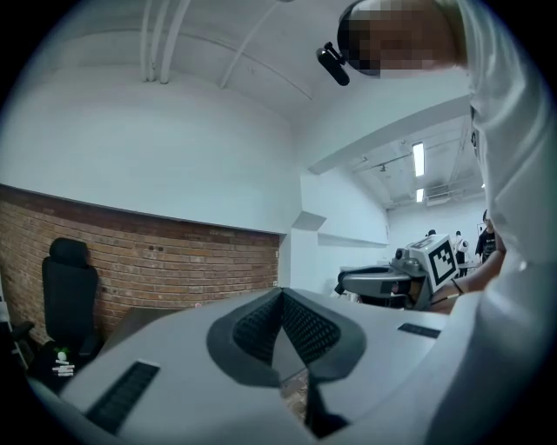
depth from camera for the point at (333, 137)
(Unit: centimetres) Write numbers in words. one hundred twelve centimetres
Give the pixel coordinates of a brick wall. (173, 261)
